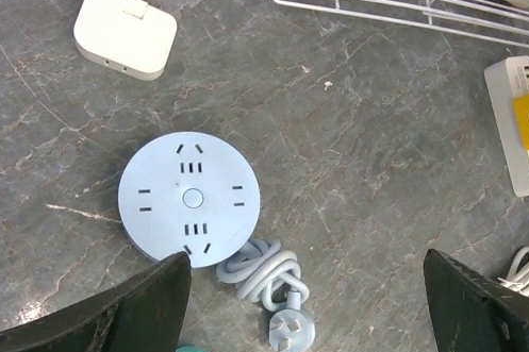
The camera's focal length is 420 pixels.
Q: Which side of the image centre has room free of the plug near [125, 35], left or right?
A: right
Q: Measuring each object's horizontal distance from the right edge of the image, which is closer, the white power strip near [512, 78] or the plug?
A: the white power strip
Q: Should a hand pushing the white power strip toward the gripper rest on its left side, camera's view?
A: no
